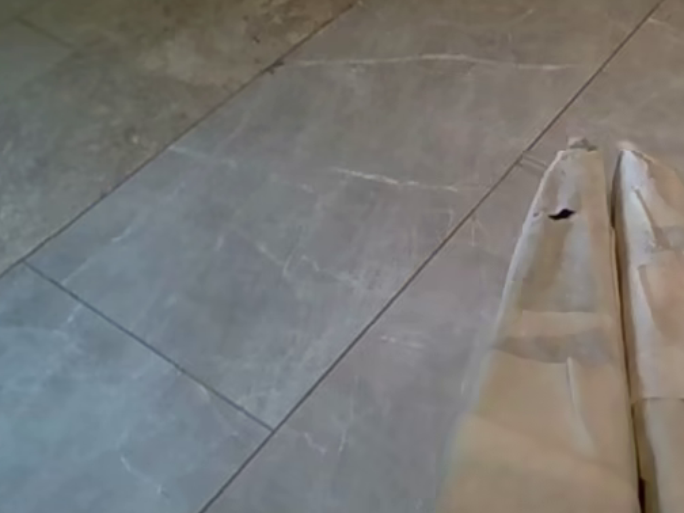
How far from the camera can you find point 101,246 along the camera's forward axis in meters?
1.047

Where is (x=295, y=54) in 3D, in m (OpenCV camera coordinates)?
(-0.060, -0.275, 1.225)

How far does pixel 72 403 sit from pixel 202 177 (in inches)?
12.14

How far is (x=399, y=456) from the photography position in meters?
0.823

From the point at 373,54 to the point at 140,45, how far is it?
0.326m

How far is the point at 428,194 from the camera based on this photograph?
3.360 ft

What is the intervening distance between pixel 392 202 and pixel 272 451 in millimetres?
320

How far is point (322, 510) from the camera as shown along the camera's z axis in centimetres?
80.5

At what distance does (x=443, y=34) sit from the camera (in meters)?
1.209

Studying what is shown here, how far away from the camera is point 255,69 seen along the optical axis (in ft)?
3.985

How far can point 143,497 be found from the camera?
2.773ft

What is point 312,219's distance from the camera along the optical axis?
1.027m

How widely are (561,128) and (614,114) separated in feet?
0.239

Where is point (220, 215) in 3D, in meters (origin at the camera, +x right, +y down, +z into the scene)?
(-0.133, -0.049, 1.051)

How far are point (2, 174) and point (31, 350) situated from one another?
0.281 meters

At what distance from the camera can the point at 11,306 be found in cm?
101.2

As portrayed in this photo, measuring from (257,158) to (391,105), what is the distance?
0.180 m

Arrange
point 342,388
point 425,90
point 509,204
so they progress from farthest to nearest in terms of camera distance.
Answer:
1. point 425,90
2. point 509,204
3. point 342,388

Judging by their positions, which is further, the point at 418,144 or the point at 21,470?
the point at 418,144

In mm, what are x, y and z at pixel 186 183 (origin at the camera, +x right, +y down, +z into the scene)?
(-176, -87, 1092)

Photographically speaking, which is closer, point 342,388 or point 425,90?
point 342,388

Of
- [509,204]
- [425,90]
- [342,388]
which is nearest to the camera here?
[342,388]
